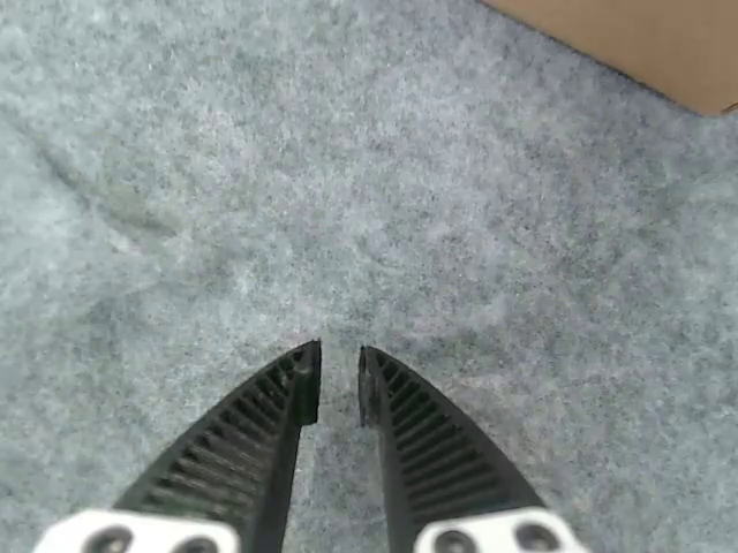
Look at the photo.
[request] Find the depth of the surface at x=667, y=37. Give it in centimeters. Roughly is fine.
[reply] I'd say 14 cm.
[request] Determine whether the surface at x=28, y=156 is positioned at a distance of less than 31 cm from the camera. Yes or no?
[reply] Yes.
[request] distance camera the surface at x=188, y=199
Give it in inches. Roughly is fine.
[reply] The camera is 6 in from the surface at x=188, y=199.
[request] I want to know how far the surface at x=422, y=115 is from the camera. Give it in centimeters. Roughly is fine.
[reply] I'd say 15 cm.
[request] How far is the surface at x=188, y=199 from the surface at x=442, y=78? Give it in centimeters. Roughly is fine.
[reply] The distance is about 8 cm.
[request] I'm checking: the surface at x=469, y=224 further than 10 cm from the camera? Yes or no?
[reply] Yes.
